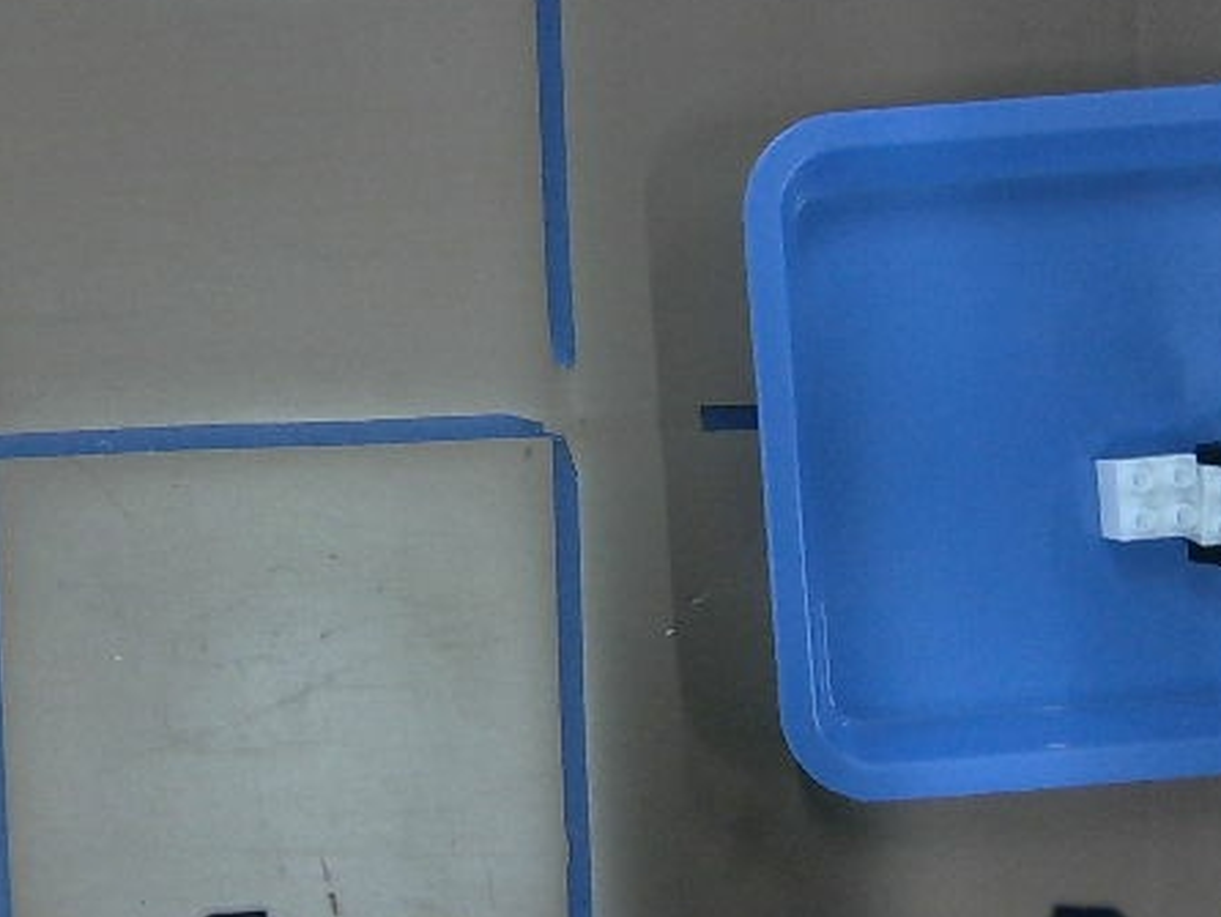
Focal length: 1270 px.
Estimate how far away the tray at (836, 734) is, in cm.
49.0
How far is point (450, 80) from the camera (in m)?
0.517
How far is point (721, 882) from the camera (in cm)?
52.5
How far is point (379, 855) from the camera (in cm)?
52.5
